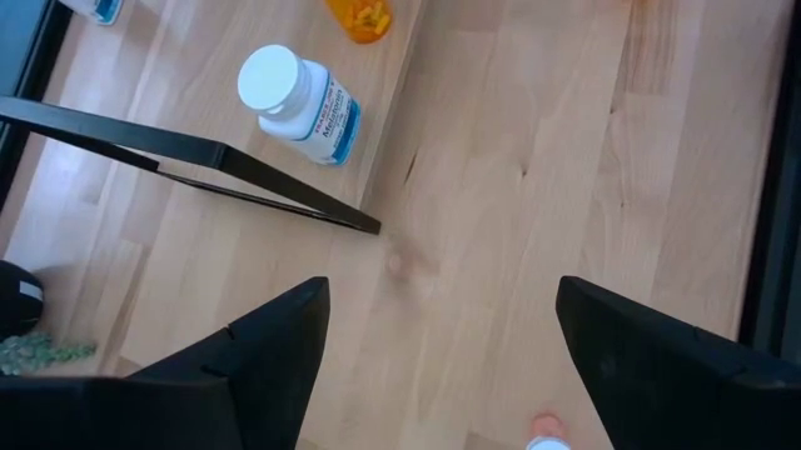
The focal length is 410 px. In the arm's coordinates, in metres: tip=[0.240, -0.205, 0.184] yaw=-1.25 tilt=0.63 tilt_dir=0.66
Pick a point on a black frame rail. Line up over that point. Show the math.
Black frame rail: pixel (84, 130)
Where the gripper would land: (483, 317)
Offset right in the image ≈ -0.164 m
Offset up in the image ≈ 0.081 m
Image right, in the arm's axes = (cos(yaw), sin(yaw)) = (cos(-1.25), sin(-1.25)) = (0.315, -0.949)
Image up, in the arm's axes = (-sin(yaw), cos(yaw)) = (0.949, 0.315)
Move = offset right × image right + offset up × image up = -0.164 × (0.315, -0.949) + 0.081 × (0.949, 0.315) = (0.025, 0.181) m
New position = tip + move = (0.240, -0.205) + (0.025, 0.181) = (0.265, -0.024) m
Length of the move = √(0.025² + 0.181²) = 0.183 m
Lined up before the move (within 0.02 m)? 0.183 ≥ 0.02, so no
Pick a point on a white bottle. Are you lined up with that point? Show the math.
White bottle: pixel (307, 110)
Where the gripper would land: (483, 317)
Offset right in the image ≈ -0.090 m
Offset up in the image ≈ 0.117 m
Image right, in the arm's axes = (cos(yaw), sin(yaw)) = (cos(-1.25), sin(-1.25)) = (0.315, -0.949)
Image up, in the arm's axes = (-sin(yaw), cos(yaw)) = (0.949, 0.315)
Move = offset right × image right + offset up × image up = -0.090 × (0.315, -0.949) + 0.117 × (0.949, 0.315) = (0.083, 0.122) m
New position = tip + move = (0.240, -0.205) + (0.083, 0.122) = (0.323, -0.083) m
Length of the move = √(0.083² + 0.122²) = 0.148 m
Lined up (within 0.02 m)? 0.148 ≥ 0.02, so no
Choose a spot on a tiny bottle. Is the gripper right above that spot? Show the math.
Tiny bottle: pixel (366, 26)
Where the gripper would land: (483, 317)
Offset right in the image ≈ -0.070 m
Offset up in the image ≈ 0.205 m
Image right, in the arm's axes = (cos(yaw), sin(yaw)) = (cos(-1.25), sin(-1.25)) = (0.315, -0.949)
Image up, in the arm's axes = (-sin(yaw), cos(yaw)) = (0.949, 0.315)
Move = offset right × image right + offset up × image up = -0.070 × (0.315, -0.949) + 0.205 × (0.949, 0.315) = (0.172, 0.131) m
New position = tip + move = (0.240, -0.205) + (0.172, 0.131) = (0.412, -0.074) m
Length of the move = √(0.172² + 0.131²) = 0.216 m
Lined up (within 0.02 m)? 0.216 ≥ 0.02, so no
